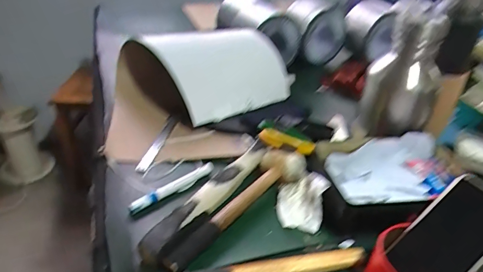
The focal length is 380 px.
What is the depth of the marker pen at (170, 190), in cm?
56.7
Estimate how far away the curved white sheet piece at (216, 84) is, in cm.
77.4
